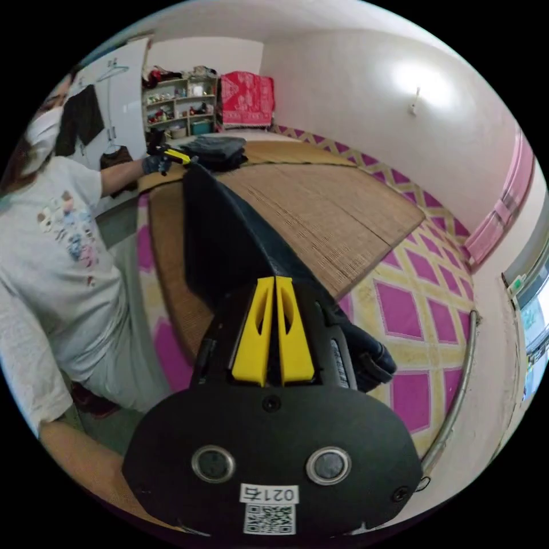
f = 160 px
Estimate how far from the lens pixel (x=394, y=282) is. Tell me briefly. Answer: The photo places pixel (x=394, y=282) at a depth of 416 mm.
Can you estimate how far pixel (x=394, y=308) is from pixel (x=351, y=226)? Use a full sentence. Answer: Measured point to point, pixel (x=351, y=226) and pixel (x=394, y=308) are 337 mm apart.
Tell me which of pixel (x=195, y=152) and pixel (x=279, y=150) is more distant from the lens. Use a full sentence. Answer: Out of pixel (x=195, y=152) and pixel (x=279, y=150), the one further from the camera is pixel (x=279, y=150).
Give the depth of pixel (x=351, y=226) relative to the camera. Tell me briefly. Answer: The camera sees pixel (x=351, y=226) at a depth of 547 mm.
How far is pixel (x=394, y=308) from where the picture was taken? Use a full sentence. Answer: As far as I can tell, pixel (x=394, y=308) is 361 mm from the camera.
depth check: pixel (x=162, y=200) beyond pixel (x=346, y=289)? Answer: yes
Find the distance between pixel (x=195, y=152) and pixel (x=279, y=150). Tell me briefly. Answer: distance from pixel (x=195, y=152) to pixel (x=279, y=150) is roughly 781 mm
